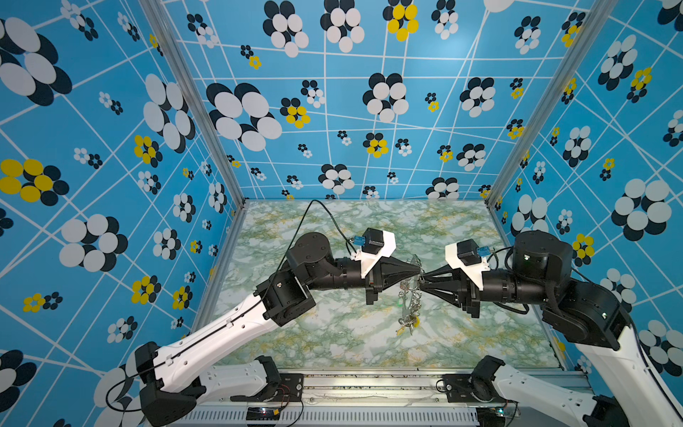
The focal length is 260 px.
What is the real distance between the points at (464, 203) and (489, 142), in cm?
29.1
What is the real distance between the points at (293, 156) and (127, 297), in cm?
70.6
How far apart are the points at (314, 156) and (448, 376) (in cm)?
91.0
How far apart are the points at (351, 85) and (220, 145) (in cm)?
55.7
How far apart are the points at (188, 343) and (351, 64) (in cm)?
84.6
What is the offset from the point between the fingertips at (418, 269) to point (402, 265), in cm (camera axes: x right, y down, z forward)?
-3.2, -1.0, -1.2
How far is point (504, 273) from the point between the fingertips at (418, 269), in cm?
14.1
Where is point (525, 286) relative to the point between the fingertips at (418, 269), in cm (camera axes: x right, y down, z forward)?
15.8, 1.7, -5.4
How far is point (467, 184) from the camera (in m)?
1.19
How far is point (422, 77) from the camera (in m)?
0.85
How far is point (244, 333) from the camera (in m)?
0.42
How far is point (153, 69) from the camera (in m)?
0.74
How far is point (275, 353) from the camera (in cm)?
80.9
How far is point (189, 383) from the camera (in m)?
0.41
